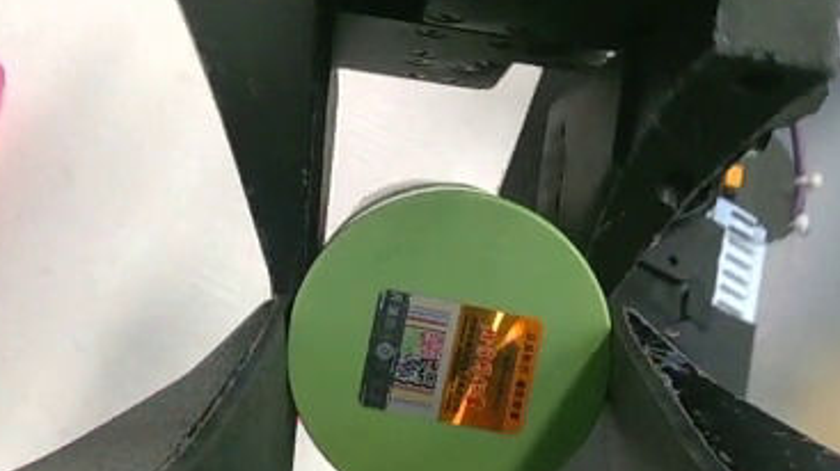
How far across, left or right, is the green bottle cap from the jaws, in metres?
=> 0.001 to the left
